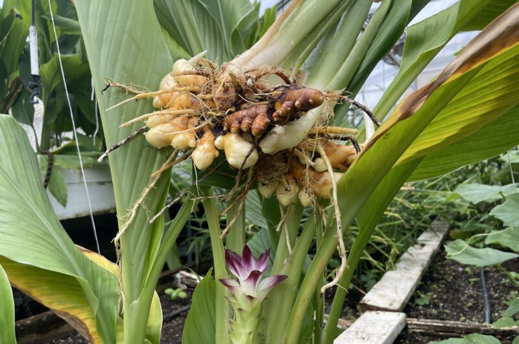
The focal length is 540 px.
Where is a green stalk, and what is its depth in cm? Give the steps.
Position in the image: (365, 235)
Endpoints: (322, 341), (404, 163)
Size in the image = √((404 − 322)² + (341 − 163)²) = 196 px
Actual size ≈ 23.2 cm
Depth = focal length × actual size / size in the image = 540 × 23.2 / 196 = 63.9 cm
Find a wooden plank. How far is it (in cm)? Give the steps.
Position in the image: (405, 272)
Endpoints: (364, 311), (446, 223)
Size in the image = √((446 − 364)² + (311 − 223)²) = 120 px
Actual size ≈ 30.9 cm
Depth = focal length × actual size / size in the image = 540 × 30.9 / 120 = 139.1 cm
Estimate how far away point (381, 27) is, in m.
0.633
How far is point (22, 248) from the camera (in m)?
0.559
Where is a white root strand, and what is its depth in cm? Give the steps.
Position in the image: (337, 220)
Endpoints: (319, 143), (337, 283)
Size in the image = √((337 − 319)² + (283 − 143)²) = 141 px
Actual size ≈ 13.1 cm
Depth = focal length × actual size / size in the image = 540 × 13.1 / 141 = 50.2 cm
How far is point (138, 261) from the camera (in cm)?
60.3
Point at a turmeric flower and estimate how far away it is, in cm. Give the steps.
Position in the image: (247, 292)
Endpoints: (243, 343), (250, 249)
Size in the image = √((250 − 243)² + (343 − 249)²) = 94 px
Actual size ≈ 9.8 cm
Depth = focal length × actual size / size in the image = 540 × 9.8 / 94 = 56.3 cm
